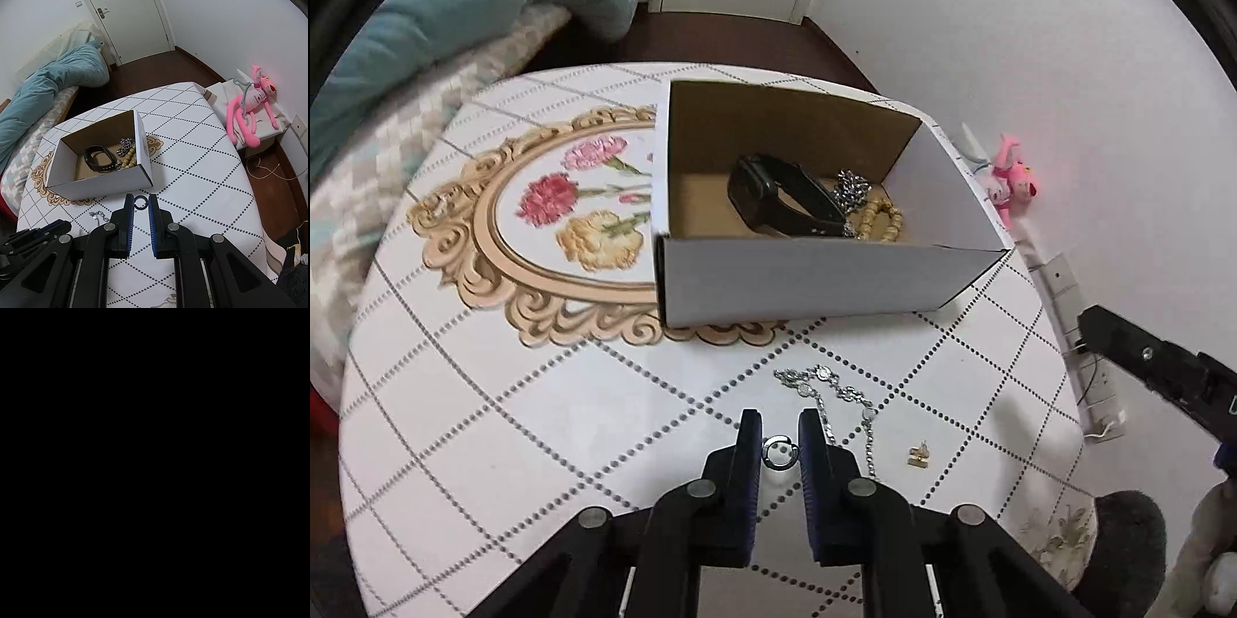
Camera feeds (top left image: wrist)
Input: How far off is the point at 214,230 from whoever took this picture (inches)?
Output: It's roughly 7in from the lens.
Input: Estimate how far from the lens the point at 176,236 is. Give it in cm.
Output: 7cm from the camera.
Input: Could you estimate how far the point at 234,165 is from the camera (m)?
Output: Its depth is about 0.22m.
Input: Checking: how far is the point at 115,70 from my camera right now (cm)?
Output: I'd say 185cm.
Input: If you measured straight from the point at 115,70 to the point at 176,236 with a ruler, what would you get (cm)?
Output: Just about 227cm.
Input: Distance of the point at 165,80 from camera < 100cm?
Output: no
